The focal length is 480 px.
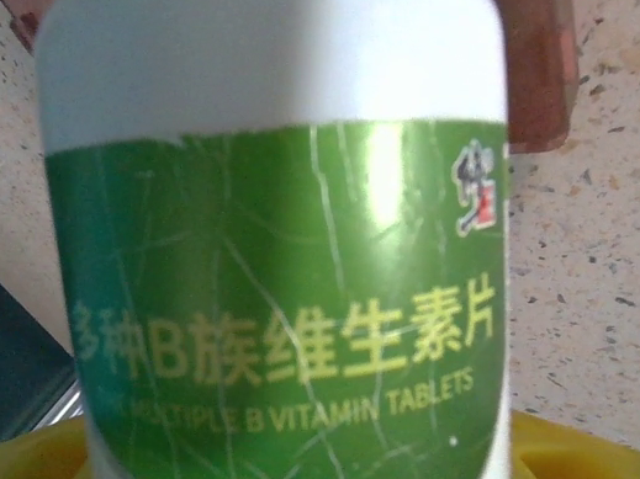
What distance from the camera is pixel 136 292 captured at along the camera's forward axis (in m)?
0.045

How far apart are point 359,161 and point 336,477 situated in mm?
29

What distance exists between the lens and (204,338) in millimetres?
43

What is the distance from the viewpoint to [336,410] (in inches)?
1.74

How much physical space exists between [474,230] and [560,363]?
11.8 centimetres

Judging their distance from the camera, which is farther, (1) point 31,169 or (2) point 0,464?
(1) point 31,169

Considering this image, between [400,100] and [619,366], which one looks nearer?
[400,100]

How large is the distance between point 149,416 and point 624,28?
88 mm

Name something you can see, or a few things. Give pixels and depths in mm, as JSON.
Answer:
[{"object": "white bottle", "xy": [274, 256], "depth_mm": 42}]

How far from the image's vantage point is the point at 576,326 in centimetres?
13.1

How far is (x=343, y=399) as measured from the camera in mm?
44

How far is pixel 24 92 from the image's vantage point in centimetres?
18.7

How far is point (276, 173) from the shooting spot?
42mm

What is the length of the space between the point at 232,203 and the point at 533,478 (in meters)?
0.053

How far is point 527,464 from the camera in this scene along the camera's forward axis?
0.068 meters

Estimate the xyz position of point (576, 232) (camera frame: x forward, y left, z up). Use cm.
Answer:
(11.0, -5.8, 0.2)

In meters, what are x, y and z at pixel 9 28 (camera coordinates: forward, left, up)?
(0.161, 0.106, 0.072)

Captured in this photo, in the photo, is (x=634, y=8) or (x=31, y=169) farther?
(x=31, y=169)
